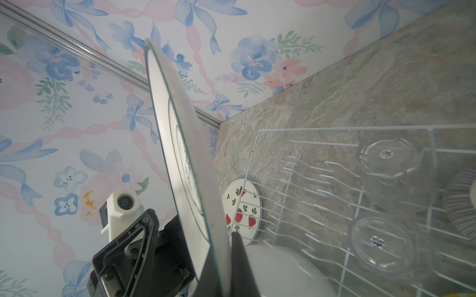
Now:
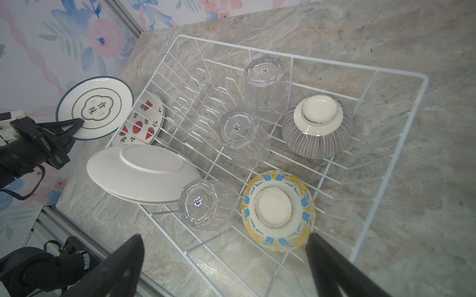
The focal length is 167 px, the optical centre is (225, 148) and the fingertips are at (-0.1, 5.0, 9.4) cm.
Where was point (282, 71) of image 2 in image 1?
[421, 152]
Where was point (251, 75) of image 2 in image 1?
[367, 163]
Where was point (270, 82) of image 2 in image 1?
[408, 171]
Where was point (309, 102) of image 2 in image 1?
out of view
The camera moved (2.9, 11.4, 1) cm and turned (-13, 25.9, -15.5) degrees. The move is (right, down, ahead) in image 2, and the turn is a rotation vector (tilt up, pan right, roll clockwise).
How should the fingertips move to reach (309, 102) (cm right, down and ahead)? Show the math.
Match in image 1: out of view, so can't triangulate
Depth by eye: about 26.3 cm
Right of the camera: about 13.3 cm
Down from the camera: about -6.8 cm
Offset = (right, down, depth) - fingertips = (13.3, -6.8, 26.3) - (-0.1, 5.0, 9.4) = (13.4, -11.8, 16.9) cm
Between the fingers? no
